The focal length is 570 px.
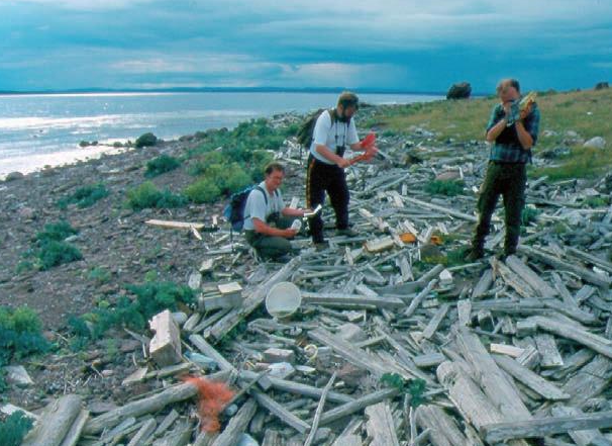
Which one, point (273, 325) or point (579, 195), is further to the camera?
point (579, 195)

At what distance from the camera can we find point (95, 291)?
948cm

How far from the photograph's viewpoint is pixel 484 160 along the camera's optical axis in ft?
59.5

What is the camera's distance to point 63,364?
7051 millimetres

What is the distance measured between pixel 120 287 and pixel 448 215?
6764mm

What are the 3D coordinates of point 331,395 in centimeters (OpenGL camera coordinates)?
(27, -182, -604)

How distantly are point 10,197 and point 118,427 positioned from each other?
63.6ft

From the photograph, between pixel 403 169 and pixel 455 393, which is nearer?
pixel 455 393

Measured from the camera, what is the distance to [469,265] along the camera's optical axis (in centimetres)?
912

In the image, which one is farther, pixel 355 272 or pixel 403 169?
pixel 403 169

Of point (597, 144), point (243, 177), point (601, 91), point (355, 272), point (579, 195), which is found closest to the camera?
point (355, 272)

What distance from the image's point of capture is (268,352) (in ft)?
22.3

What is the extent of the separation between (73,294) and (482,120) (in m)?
25.7

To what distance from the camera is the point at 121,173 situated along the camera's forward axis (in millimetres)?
23954

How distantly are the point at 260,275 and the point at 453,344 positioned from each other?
3.54m

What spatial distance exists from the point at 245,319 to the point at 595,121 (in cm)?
2369

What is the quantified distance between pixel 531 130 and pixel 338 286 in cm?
357

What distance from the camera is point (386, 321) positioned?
772cm

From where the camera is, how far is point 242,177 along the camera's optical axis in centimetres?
1605

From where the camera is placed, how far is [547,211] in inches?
481

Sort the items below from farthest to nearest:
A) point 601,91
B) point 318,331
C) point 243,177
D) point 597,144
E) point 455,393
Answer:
point 601,91, point 597,144, point 243,177, point 318,331, point 455,393

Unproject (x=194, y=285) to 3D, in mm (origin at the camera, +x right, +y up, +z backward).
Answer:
(-1796, -1008, -9216)

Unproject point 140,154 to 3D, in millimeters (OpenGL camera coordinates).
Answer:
(-9309, 3871, -32273)
